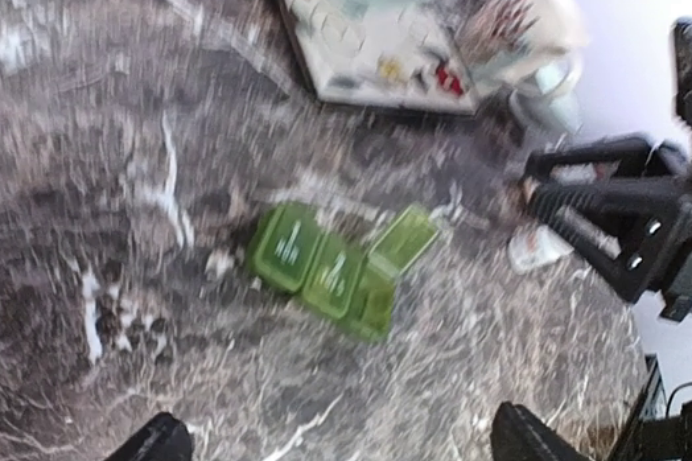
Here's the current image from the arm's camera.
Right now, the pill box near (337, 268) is 142 millimeters from the gripper tips.
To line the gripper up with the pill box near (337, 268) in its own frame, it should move 1 millimeter to the left and 42 millimeters down.
